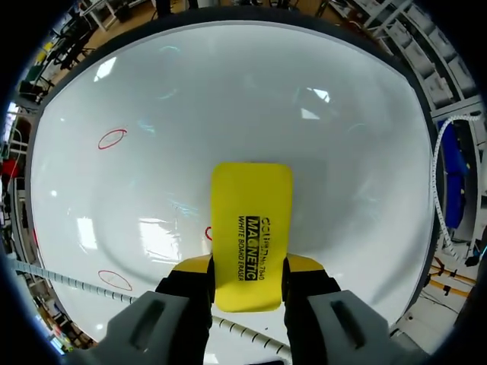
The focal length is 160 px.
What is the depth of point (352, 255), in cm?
12.6
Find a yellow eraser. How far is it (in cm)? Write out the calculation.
Location: (251, 193)
Opposite edges: (212, 237), (288, 237)
Size in pixels = 288 - 212 = 76 px
Actual size: about 4.3 cm
Distance = focal length * actual size / size in pixels = 160 * 4.3 / 76 = 9.1 cm
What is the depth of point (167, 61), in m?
0.116
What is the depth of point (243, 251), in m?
0.085
